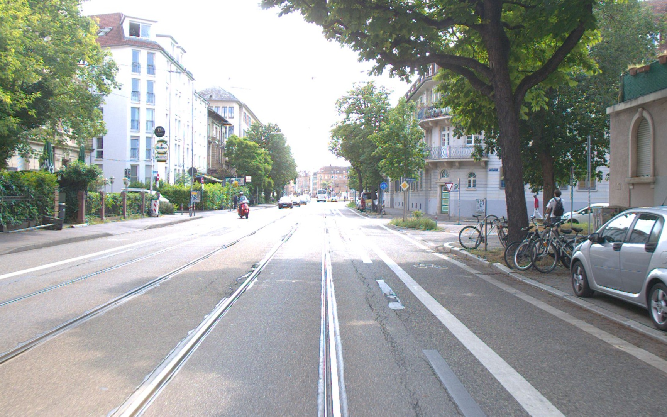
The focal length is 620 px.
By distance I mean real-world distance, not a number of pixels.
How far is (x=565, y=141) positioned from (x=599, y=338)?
993 inches

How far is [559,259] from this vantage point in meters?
13.5

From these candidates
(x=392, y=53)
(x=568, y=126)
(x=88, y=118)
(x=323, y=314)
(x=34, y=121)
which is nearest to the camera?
(x=323, y=314)

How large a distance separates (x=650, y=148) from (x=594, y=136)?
468 inches

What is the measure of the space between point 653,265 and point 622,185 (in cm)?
1197

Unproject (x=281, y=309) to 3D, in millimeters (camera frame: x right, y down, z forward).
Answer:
(-710, 1306, 8500)

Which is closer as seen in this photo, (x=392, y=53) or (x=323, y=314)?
(x=323, y=314)

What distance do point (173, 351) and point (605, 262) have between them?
657 cm

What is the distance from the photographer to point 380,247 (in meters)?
19.6

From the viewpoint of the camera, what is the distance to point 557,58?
15233 mm

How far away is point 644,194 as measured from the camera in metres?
17.8

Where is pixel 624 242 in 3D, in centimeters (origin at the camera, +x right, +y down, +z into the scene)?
(413, 45, 883)

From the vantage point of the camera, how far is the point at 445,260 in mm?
15891

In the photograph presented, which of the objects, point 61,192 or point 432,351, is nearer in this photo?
point 432,351

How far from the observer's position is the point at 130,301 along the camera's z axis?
9.00 m

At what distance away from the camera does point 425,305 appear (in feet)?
29.2

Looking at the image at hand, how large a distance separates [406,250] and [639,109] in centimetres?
776

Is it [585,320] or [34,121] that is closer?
[585,320]

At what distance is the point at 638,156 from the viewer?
18246mm

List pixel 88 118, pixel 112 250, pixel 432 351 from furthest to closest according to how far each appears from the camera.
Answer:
pixel 88 118, pixel 112 250, pixel 432 351

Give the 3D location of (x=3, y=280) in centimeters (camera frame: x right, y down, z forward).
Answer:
(-583, 121, 1106)

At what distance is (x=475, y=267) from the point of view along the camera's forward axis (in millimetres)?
14438

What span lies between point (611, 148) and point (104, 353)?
1779 centimetres
